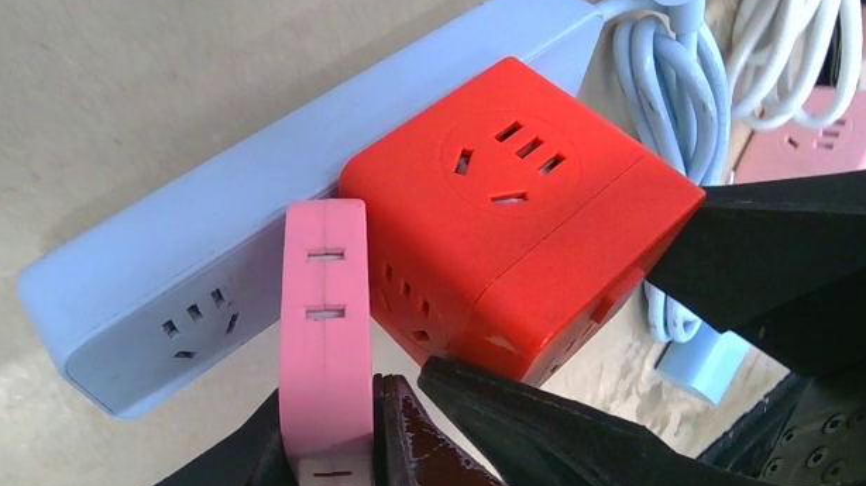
> Tell me the distance between the pale blue power strip @ (153,295) and the red cube socket @ (531,210).
[a] 8 cm [b] 5 cm
a
> How much jaw opening does the red cube socket @ (531,210) require?
[a] 6 cm [b] 12 cm
a
> Find the depth of the red cube socket @ (531,210).
[a] 13 cm [b] 8 cm [c] 20 cm [d] 5 cm
a
